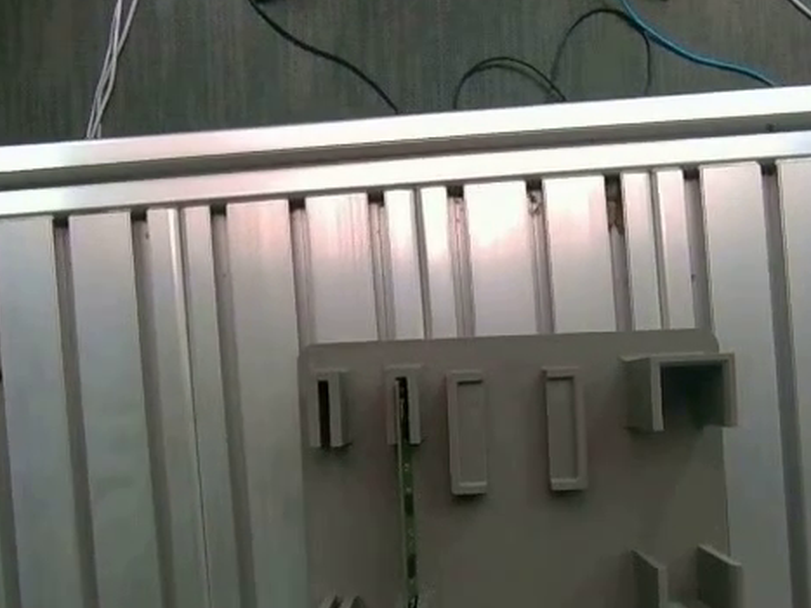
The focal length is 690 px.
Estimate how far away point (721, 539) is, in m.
0.337
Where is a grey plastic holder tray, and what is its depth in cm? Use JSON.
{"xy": [567, 464], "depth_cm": 32.7}
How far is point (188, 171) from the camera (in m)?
0.344
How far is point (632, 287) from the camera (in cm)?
34.3
